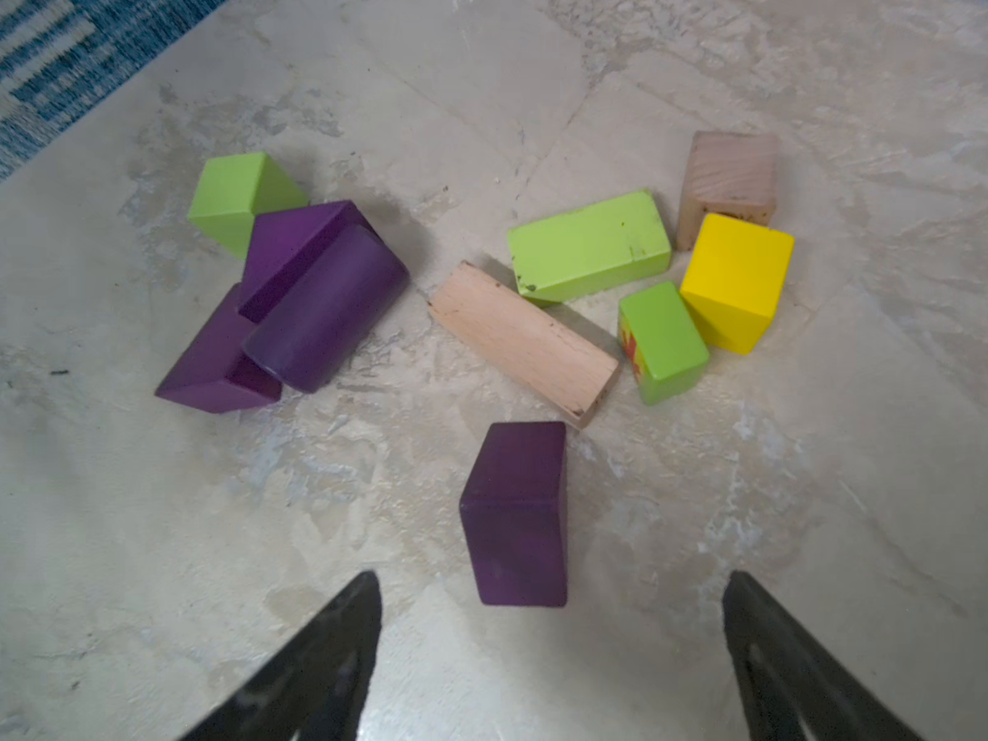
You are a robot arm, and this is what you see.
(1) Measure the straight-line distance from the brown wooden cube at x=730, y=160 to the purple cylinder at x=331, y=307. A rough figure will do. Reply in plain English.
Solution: I get 15 centimeters.
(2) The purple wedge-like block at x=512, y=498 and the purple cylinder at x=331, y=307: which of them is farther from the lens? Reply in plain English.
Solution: I think the purple cylinder.
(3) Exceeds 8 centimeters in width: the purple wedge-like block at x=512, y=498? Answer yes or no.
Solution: no
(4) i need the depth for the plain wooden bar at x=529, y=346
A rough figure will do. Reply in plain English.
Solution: It's 15 centimeters away.
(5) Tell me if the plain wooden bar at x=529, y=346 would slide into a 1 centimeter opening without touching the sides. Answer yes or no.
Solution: no
